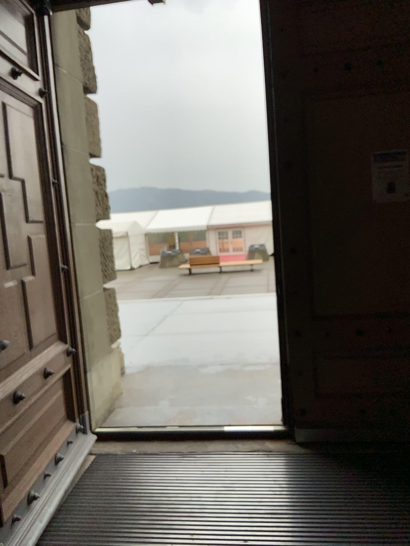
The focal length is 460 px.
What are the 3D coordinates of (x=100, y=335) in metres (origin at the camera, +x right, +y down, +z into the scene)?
(-0.83, 0.50, 3.59)

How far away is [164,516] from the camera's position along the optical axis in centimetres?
228

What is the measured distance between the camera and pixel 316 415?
2.93 metres

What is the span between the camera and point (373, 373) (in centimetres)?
285

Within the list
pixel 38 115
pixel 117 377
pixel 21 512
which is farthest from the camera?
pixel 117 377

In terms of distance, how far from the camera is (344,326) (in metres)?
2.84

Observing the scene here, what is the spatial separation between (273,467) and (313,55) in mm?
2418

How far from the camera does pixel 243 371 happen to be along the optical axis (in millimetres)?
4250

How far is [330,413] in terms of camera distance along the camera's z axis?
291 cm

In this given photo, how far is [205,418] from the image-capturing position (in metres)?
3.27

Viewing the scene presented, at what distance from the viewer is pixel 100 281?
3.60 metres

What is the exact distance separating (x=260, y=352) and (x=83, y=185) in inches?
102

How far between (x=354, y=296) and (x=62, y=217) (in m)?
1.87

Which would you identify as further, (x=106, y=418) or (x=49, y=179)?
(x=106, y=418)

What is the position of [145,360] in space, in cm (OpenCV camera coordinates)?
(-64, 94, 484)

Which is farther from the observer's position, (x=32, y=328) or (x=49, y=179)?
(x=49, y=179)

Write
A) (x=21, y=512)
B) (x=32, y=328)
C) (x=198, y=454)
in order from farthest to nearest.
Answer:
(x=198, y=454), (x=32, y=328), (x=21, y=512)

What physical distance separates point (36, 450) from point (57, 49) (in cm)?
238

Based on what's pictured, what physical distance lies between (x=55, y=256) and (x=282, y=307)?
4.71ft

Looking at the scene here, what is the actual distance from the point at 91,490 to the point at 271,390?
5.50 ft

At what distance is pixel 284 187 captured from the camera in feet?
9.14

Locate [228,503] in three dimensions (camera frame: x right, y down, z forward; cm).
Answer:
(12, 119, 235)
